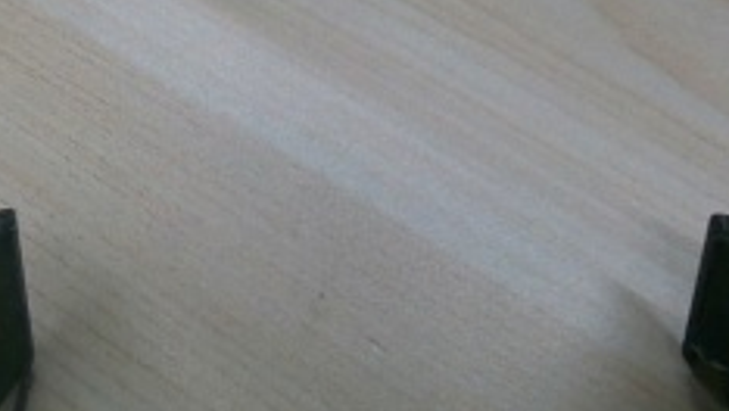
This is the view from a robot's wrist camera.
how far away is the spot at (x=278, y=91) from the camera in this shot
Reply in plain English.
The spot at (x=278, y=91) sits about 11 centimetres away.
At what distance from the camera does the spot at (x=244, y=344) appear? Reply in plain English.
Roughly 10 centimetres from the viewpoint.
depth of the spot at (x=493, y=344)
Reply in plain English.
The depth is 10 centimetres.
